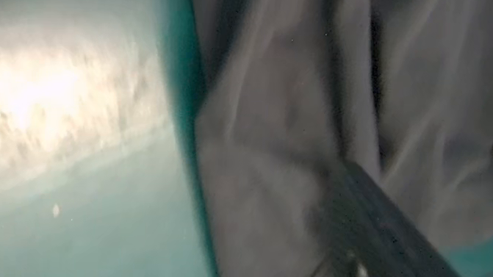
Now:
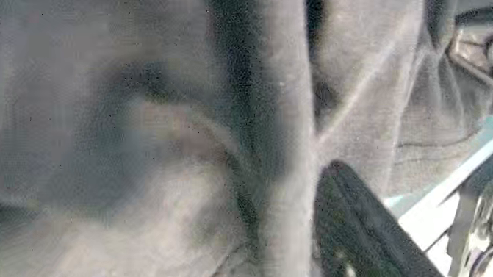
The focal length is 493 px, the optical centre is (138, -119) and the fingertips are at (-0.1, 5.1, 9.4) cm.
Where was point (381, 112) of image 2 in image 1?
[426, 166]
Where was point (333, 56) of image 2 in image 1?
[389, 120]
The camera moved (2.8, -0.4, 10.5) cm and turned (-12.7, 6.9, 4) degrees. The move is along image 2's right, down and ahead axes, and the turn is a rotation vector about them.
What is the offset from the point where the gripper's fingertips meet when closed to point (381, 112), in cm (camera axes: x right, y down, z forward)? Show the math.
Same point in image 1: (426, 166)
Lens distortion: small, but non-square pixels can throw off triangulation
Estimated depth: about 15.4 cm
Right of the camera: about 7.6 cm
Down from the camera: about 6.7 cm
Offset = (right, down, depth) - fingertips = (7.6, 6.7, 15.4) - (-0.1, 5.1, 9.4) = (7.7, 1.6, 6.0) cm
Would closing now pinch that exact spot? no
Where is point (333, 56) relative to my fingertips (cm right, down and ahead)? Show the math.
Same point in image 1: (389, 120)
Lens distortion: small, but non-square pixels can throw off triangulation
Estimated depth: about 12.6 cm
Right of the camera: about 5.0 cm
Down from the camera: about 4.2 cm
Offset = (right, down, depth) - fingertips = (5.0, 4.2, 12.6) - (-0.1, 5.1, 9.4) = (5.1, -0.9, 3.2) cm
Would closing now pinch that exact spot? no
